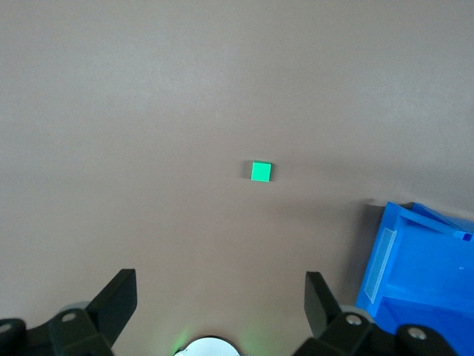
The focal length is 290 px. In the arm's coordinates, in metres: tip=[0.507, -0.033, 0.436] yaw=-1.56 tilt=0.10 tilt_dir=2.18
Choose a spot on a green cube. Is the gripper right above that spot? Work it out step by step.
Green cube: pixel (261, 171)
Where the gripper would land: (252, 179)
Gap right in the picture ≈ 0.018 m
Gap up in the picture ≈ 0.021 m
Picture right, in the arm's axes = (cos(yaw), sin(yaw)) = (cos(-1.56), sin(-1.56)) = (0.011, -1.000)
Picture up, in the arm's axes = (-sin(yaw), cos(yaw)) = (1.000, 0.011)
Move = gap right · picture right + gap up · picture up = 0.018 · (0.011, -1.000) + 0.021 · (1.000, 0.011) = (0.021, -0.018) m
Target = tip + move = (0.507, -0.033) + (0.021, -0.018) = (0.528, -0.051) m
Distance to move = √(0.021² + (-0.018)²) = 0.028 m
Lined up (within 0.02 m)? 0.028 ≥ 0.02, so no
